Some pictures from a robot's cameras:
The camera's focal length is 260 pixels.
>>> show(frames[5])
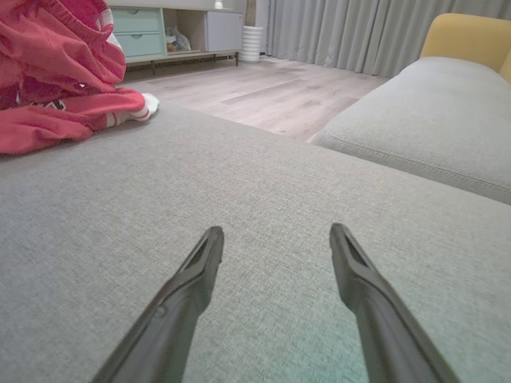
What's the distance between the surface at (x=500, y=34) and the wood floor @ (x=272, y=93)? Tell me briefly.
roughly 173.3cm
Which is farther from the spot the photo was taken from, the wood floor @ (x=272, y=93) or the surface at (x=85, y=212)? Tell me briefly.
the wood floor @ (x=272, y=93)
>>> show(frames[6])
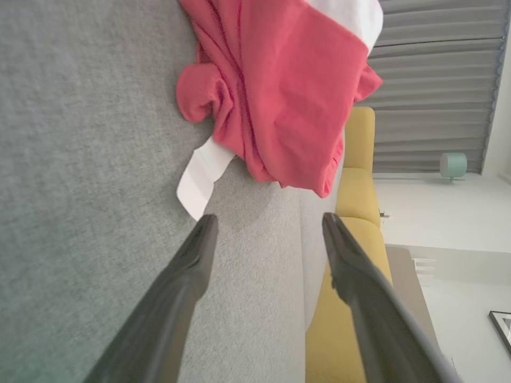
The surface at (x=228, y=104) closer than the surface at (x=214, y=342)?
Yes.
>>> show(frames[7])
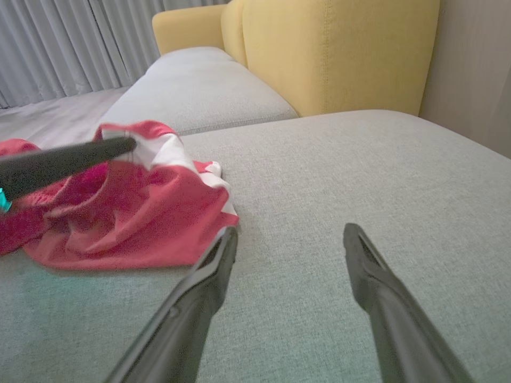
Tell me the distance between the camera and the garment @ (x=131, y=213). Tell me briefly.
22.2cm from the camera.
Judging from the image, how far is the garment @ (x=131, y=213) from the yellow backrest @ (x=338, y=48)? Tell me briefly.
Somewhere around 56.4cm.
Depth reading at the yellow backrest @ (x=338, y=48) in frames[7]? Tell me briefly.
Maybe 58.1cm.
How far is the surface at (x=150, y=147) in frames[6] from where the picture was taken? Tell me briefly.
Around 12.3cm.
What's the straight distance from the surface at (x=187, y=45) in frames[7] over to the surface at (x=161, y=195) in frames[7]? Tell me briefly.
About 281.0cm, straight-line.
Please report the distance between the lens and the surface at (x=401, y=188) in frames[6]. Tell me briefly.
Around 268.9cm.
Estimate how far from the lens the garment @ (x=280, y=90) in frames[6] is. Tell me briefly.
14.5cm from the camera.
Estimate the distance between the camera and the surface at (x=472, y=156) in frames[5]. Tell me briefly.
Its depth is about 41.0cm.
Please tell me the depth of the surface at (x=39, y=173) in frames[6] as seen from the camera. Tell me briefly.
8.1cm or so.
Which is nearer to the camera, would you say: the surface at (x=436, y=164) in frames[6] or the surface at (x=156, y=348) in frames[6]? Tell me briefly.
Looks like the surface at (x=156, y=348) in frames[6].
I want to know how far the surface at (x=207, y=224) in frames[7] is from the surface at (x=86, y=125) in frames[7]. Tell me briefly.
Straight line: 235.0cm.
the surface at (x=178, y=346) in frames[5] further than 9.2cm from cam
No.
